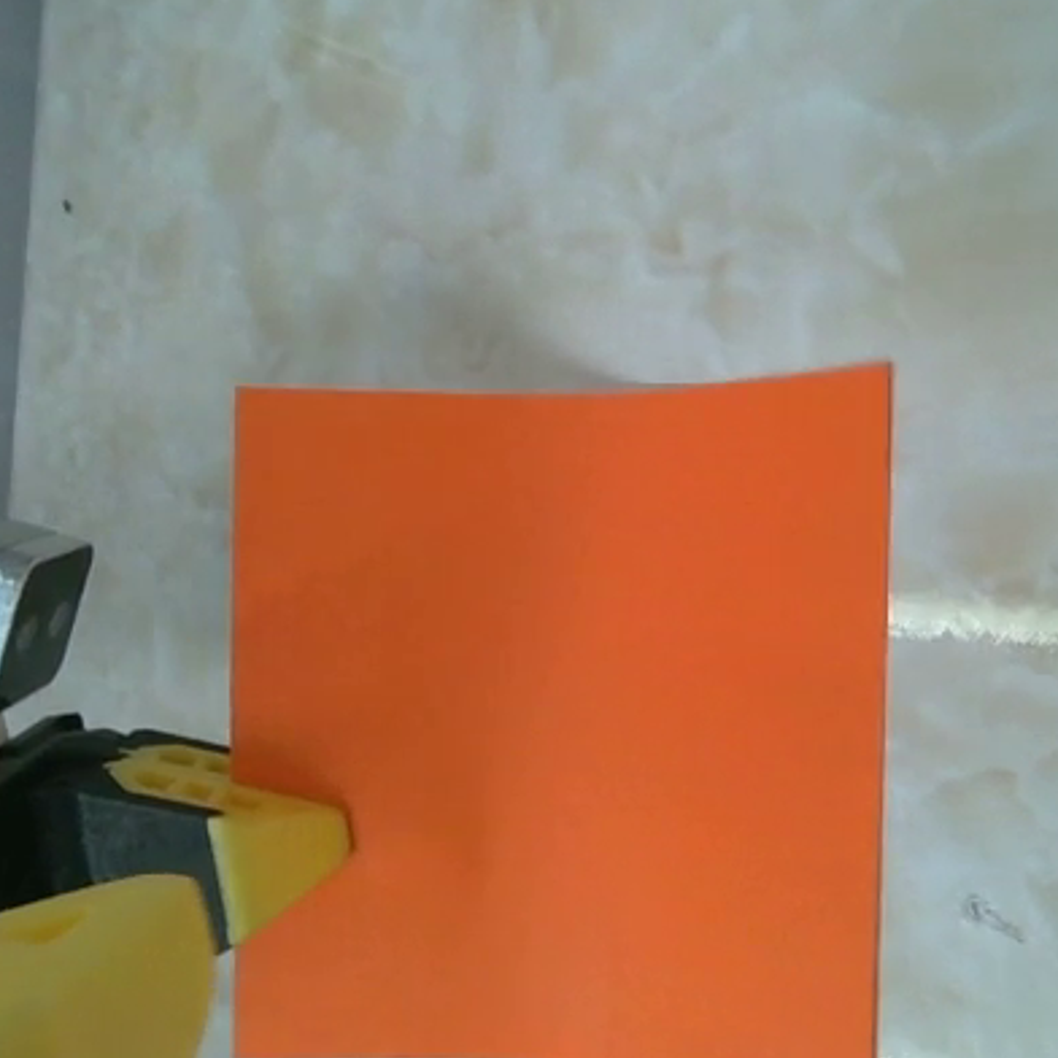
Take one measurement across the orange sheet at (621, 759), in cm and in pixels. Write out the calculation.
Physical span ≈ 16.8 cm
Endpoints: (234, 753), (881, 764)
Span in the image = √((881 - 234)² + (764 - 753)²) = 647 px
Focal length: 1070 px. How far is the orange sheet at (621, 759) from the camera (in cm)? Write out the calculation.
Depth = focal length × physical span / span in the image = 1070 × 16.8 / 647 = 27.8 cm
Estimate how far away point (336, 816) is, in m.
0.281
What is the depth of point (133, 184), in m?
0.558
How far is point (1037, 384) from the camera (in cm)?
22.0
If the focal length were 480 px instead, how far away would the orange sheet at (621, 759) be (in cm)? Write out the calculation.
Depth = focal length × physical span / span in the image = 480 × 16.8 / 647 = 12.5 cm
